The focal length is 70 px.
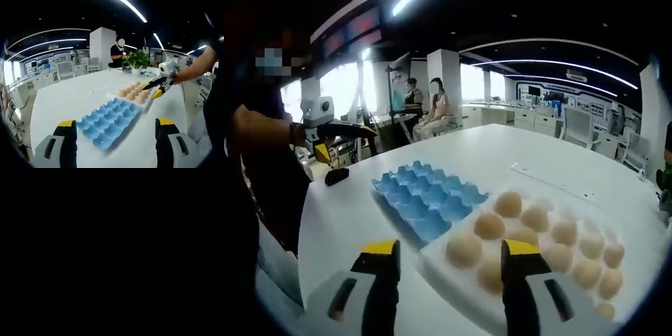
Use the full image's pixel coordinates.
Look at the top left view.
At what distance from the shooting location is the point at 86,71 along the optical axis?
2.72 m

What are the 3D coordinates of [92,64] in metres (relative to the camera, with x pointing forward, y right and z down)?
(2.875, -0.810, -0.764)

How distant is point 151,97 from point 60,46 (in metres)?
7.38

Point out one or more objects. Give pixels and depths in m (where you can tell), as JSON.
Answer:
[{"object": "white tray", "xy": [148, 102], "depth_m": 0.320}, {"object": "potted plant", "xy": [140, 58], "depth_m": 0.851}, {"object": "person", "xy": [117, 52]}, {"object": "blue egg tray", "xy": [107, 121], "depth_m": 0.232}]

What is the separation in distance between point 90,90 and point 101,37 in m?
3.35

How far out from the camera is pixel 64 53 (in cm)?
599.8

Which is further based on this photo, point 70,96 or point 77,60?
point 77,60

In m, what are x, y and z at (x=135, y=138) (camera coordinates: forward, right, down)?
(0.180, 0.072, 0.174)

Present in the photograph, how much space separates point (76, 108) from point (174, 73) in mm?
499

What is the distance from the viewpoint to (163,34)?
2898 mm

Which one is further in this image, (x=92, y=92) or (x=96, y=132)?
(x=92, y=92)

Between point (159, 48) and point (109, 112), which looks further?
point (159, 48)

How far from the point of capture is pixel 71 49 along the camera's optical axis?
18.577 feet

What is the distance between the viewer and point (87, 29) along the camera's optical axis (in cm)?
328.2

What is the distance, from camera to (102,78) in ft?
2.65

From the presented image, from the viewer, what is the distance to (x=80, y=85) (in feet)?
2.07

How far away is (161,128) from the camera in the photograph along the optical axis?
0.212 feet

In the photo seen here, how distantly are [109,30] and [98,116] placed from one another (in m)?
4.07
